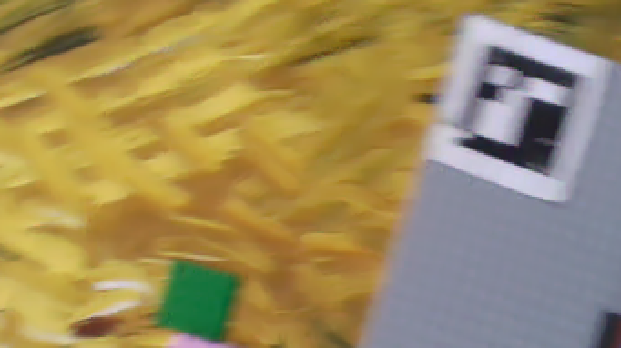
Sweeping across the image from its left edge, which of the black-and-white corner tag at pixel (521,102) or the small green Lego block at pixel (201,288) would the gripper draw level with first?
The small green Lego block.
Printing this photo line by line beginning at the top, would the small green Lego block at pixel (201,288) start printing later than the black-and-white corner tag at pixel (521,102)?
Yes.
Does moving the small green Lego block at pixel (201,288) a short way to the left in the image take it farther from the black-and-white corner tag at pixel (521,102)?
Yes.
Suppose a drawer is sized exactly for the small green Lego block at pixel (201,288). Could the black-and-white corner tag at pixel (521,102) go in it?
No.
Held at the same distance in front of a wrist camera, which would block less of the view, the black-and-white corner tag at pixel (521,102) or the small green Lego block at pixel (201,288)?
The small green Lego block.
